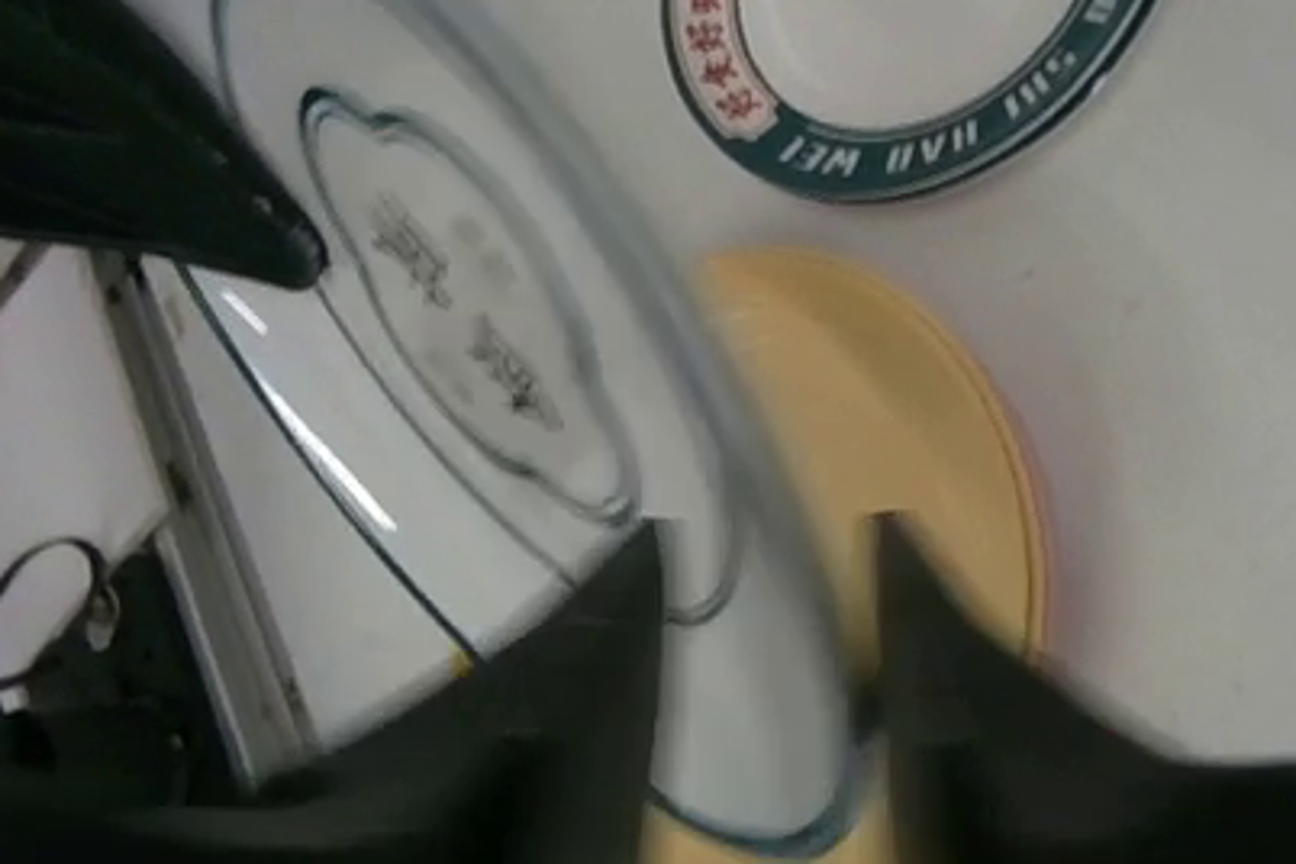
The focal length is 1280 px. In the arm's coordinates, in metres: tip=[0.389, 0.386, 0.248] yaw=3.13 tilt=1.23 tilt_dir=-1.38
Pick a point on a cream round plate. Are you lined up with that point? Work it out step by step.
Cream round plate: at (891, 423)
Going straight down, the gripper lands at: (1207, 668)
Error right in the image ≈ -0.076 m
Error up in the image ≈ 0.070 m
Image right, in the arm's axes = (cos(yaw), sin(yaw)) = (cos(3.13), sin(3.13)) = (-1.000, 0.012)
Image up, in the arm's axes = (-sin(yaw), cos(yaw)) = (-0.012, -1.000)
Move = error right * image right + error up * image up = -0.076 * (-1.000, 0.012) + 0.070 * (-0.012, -1.000) = (0.075, -0.071) m
Target = tip + move = (0.389, 0.386) + (0.075, -0.071) = (0.464, 0.315) m
Distance to move = sqrt(0.075^2 + (-0.071)^2) = 0.103 m
Lined up (within 0.02 m)? 0.103 >= 0.02, so no
